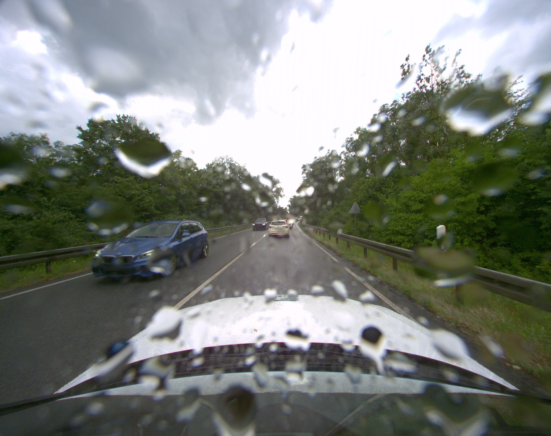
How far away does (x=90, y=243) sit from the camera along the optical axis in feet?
28.5

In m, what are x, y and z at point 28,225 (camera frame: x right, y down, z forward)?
(-8.73, 0.31, 7.18)

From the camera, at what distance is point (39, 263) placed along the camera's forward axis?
18.6 ft

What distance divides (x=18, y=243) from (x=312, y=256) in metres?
10.5

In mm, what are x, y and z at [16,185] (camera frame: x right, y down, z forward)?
(-10240, -1190, 8038)

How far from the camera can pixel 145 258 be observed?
588 cm

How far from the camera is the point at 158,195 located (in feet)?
53.2

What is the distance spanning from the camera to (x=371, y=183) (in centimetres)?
1290

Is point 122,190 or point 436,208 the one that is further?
point 122,190

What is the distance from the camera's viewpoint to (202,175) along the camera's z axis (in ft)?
97.6

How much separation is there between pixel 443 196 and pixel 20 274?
12707 mm

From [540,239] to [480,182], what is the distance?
184 centimetres

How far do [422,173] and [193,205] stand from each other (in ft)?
66.2

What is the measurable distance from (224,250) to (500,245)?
10043 mm

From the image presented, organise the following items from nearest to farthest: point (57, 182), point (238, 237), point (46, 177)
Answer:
1. point (46, 177)
2. point (57, 182)
3. point (238, 237)

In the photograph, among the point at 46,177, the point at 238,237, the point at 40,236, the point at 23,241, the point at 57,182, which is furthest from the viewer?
the point at 238,237

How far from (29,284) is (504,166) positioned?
41.8 ft

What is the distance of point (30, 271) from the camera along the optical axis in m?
6.64

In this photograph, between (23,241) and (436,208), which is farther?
(23,241)

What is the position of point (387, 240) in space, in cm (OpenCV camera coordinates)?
(458, 97, 871)

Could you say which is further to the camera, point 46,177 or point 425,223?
point 46,177

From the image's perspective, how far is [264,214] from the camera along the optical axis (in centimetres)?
7658

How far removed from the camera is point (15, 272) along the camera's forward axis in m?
6.34
